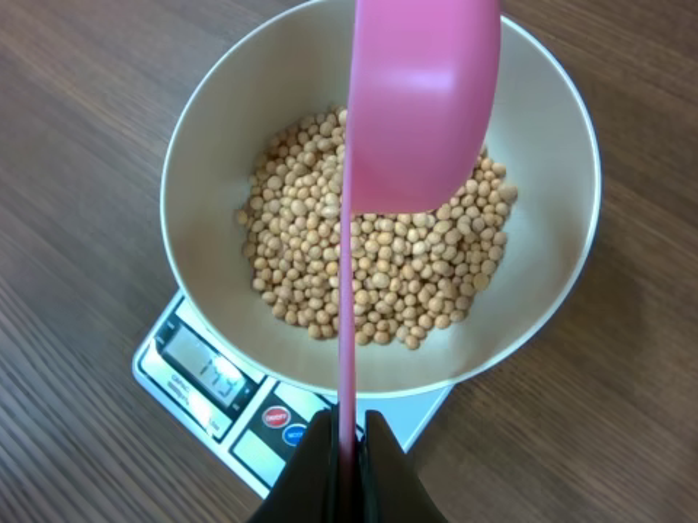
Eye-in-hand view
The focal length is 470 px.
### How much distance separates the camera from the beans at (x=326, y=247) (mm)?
222 millimeters.

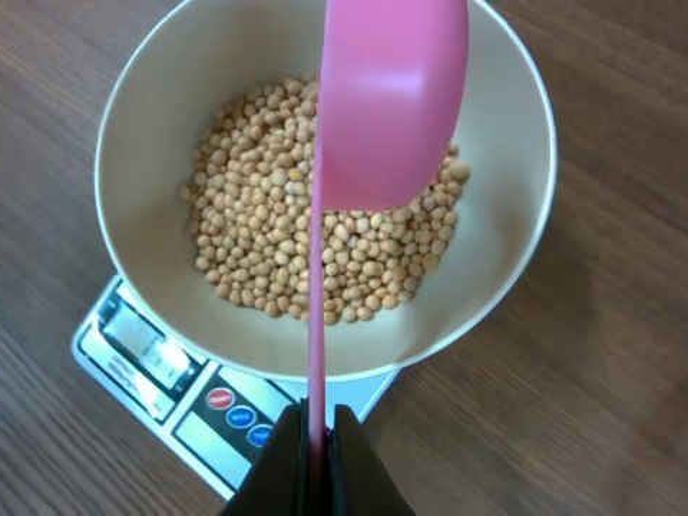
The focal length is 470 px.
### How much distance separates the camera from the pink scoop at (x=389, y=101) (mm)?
98 millimeters.

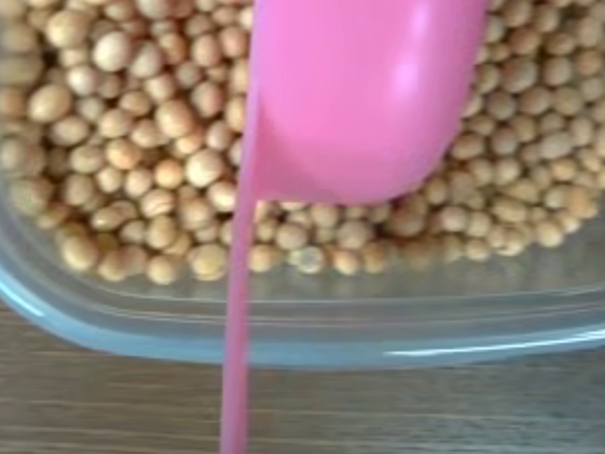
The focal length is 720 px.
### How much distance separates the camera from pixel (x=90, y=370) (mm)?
200 millimeters.

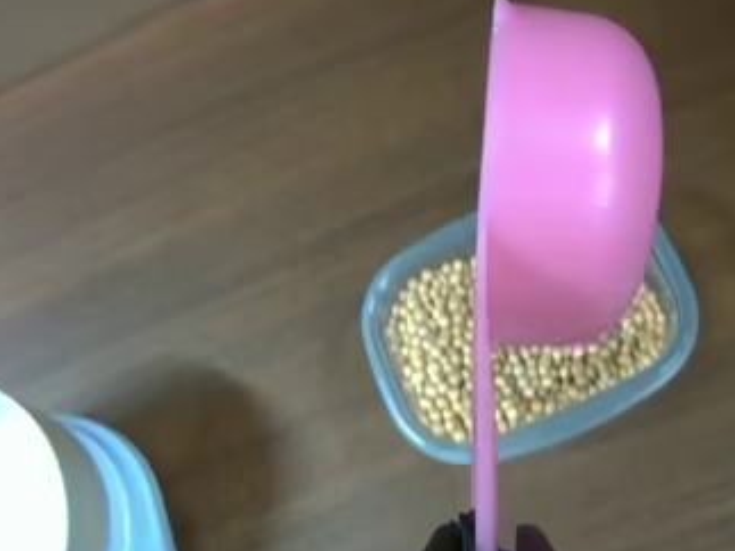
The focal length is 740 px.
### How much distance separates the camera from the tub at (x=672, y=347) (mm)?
332 millimeters.

